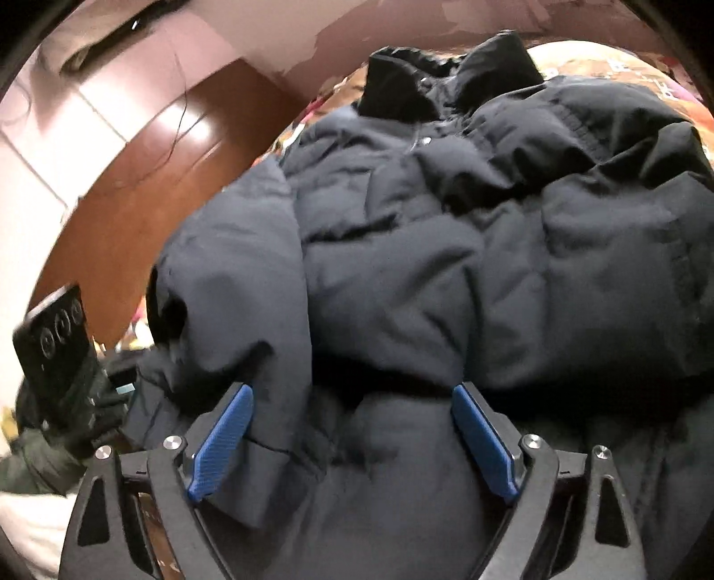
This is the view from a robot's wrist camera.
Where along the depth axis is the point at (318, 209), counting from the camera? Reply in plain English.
Looking through the camera, the point at (318, 209) is about 22.4 centimetres away.
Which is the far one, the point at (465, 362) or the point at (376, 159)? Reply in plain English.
Between the point at (376, 159) and the point at (465, 362), the one that lies farther from the camera is the point at (376, 159).
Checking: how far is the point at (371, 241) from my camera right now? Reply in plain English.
The image puts the point at (371, 241) at a depth of 16.6 centimetres.
